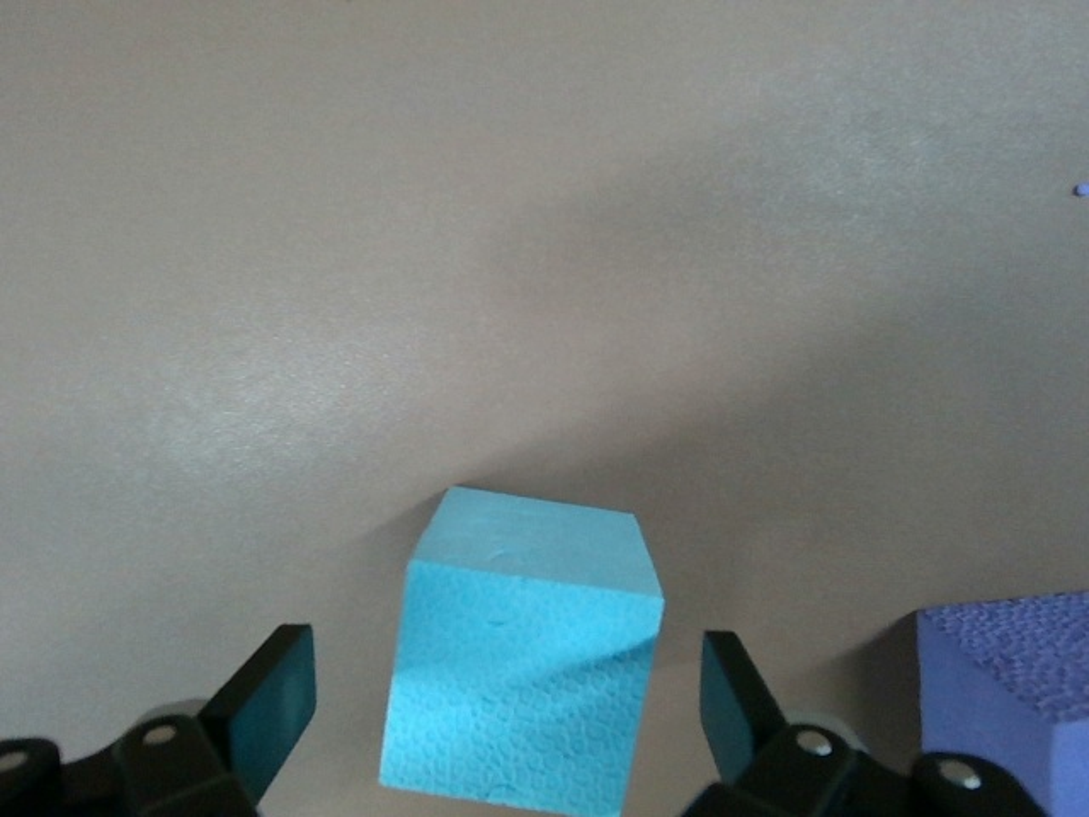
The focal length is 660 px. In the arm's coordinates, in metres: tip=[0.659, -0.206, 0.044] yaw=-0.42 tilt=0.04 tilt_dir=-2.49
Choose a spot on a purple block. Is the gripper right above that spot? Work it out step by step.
Purple block: at (1004, 664)
Spot straight below the gripper: (508, 665)
Offset right in the picture: about 0.137 m
Offset up in the picture: about -0.012 m
Picture right, in the arm's axes = (cos(yaw), sin(yaw)) = (cos(-0.42), sin(-0.42)) = (0.913, -0.408)
Picture up, in the arm's axes = (-sin(yaw), cos(yaw)) = (0.408, 0.913)
Move = offset right * picture right + offset up * picture up = 0.137 * (0.913, -0.408) + (-0.012) * (0.408, 0.913) = (0.120, -0.067) m
Goal = tip + move = (0.659, -0.206) + (0.120, -0.067) = (0.779, -0.273) m
Length of the move = sqrt(0.120^2 + (-0.067)^2) = 0.137 m
Lined up (within 0.02 m)? 0.137 >= 0.02, so no
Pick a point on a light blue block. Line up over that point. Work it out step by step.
Light blue block: at (531, 617)
Spot straight below the gripper: (508, 665)
Offset right in the picture: about 0.007 m
Offset up in the picture: about 0.017 m
Picture right, in the arm's axes = (cos(yaw), sin(yaw)) = (cos(-0.42), sin(-0.42)) = (0.913, -0.408)
Picture up, in the arm's axes = (-sin(yaw), cos(yaw)) = (0.408, 0.913)
Move = offset right * picture right + offset up * picture up = 0.007 * (0.913, -0.408) + 0.017 * (0.408, 0.913) = (0.013, 0.013) m
Goal = tip + move = (0.659, -0.206) + (0.013, 0.013) = (0.672, -0.193) m
Length of the move = sqrt(0.013^2 + 0.013^2) = 0.018 m
Lined up before the move (within 0.02 m)? 0.018 < 0.02, so yes
